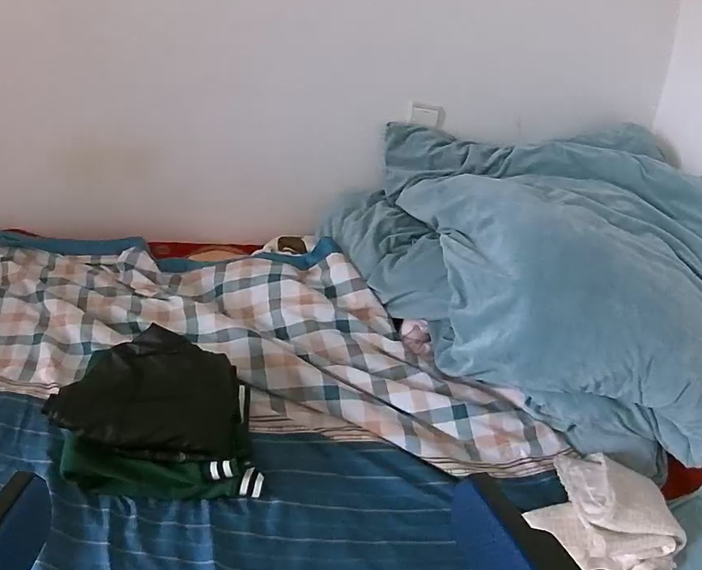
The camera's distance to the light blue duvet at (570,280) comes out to 99.1 cm.
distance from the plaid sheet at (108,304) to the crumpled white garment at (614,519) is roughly 127.2 cm
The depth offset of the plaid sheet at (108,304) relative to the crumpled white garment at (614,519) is 30.5 cm.
